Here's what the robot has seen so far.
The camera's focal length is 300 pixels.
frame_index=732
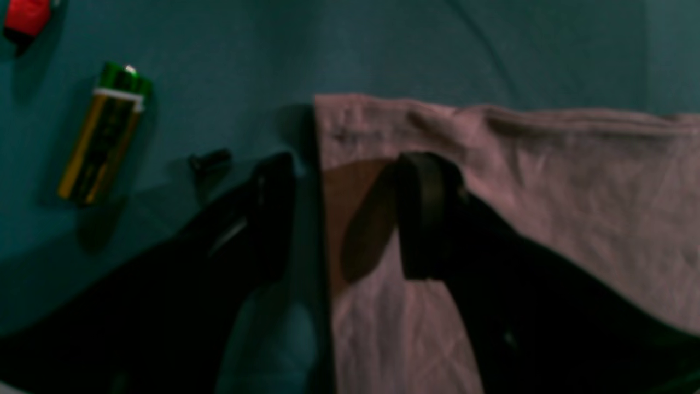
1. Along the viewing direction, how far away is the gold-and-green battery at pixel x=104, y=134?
10.4 cm
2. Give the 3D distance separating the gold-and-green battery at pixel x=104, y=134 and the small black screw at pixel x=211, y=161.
3.7 cm
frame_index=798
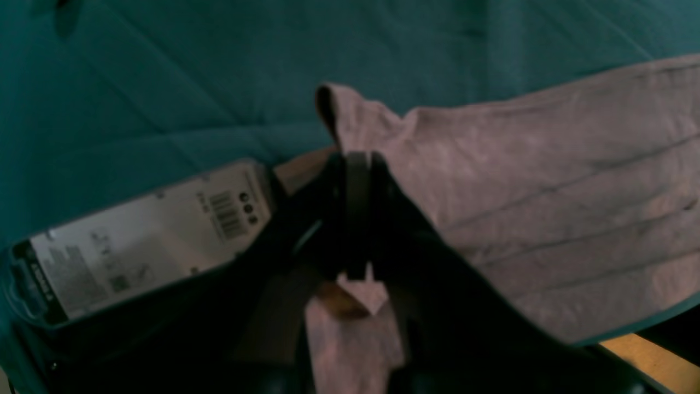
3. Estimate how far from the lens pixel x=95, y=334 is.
16.5 cm
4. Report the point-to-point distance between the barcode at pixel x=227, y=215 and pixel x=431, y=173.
10.9 cm
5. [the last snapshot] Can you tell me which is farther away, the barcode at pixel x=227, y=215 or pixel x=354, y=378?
pixel x=354, y=378
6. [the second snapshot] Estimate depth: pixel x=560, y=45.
17.9 cm
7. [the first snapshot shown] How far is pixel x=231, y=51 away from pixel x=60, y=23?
6.3 cm
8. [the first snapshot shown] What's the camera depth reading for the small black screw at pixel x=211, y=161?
11.0 cm
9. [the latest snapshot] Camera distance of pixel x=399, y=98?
17.2 cm
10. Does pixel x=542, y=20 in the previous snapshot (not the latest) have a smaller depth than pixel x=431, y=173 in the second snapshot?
yes
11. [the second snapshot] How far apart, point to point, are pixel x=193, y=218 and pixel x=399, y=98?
12.9 cm
